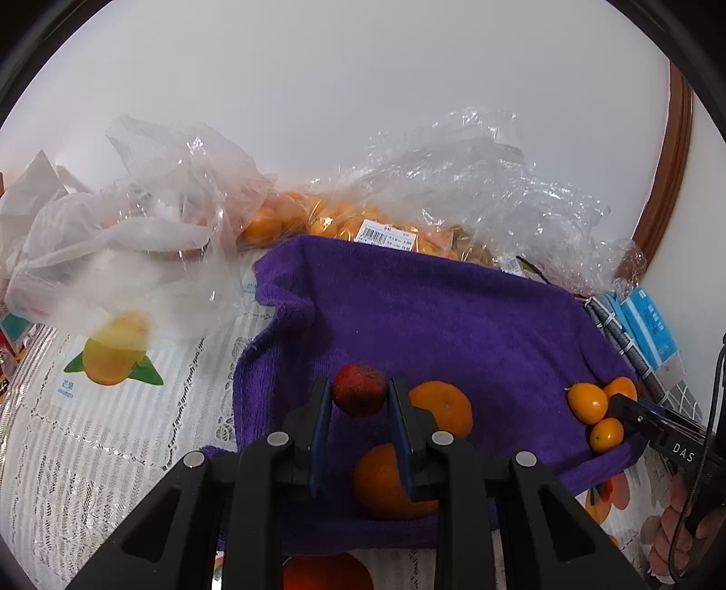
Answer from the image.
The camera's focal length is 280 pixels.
After rotating the picture half a turn, is the red fruit at column 359, row 385 on the right or left of the small orange at column 586, row 398? Right.
Suppose a bug flipped the camera feed horizontally. Would the small orange at column 586, row 398 then show up to the right or left of the red fruit at column 359, row 385? Left.
Which of the red fruit at column 359, row 385 or the small orange at column 586, row 398 would a ball rolled straight from the camera at constant speed hit first, if aimed at each in turn? The red fruit.
